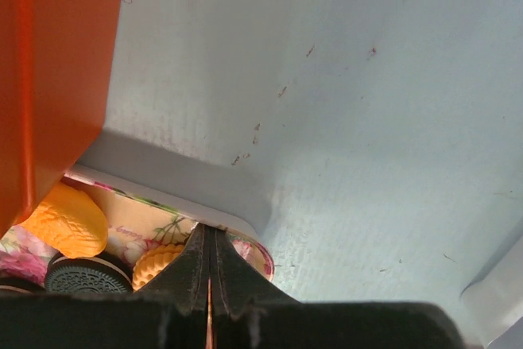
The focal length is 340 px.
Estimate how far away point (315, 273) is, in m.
0.165
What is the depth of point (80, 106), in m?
0.103
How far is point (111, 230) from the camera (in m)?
0.158
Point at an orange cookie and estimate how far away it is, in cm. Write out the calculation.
Pixel: (157, 257)
Endpoints: (132, 280), (172, 244)
Size in pixels = √((172 - 132)² + (280 - 244)²) = 54 px
Real size ≈ 2.6 cm
Distance from the camera = focal length · real size / size in pixels = 340 · 2.6 / 54 = 16.4 cm
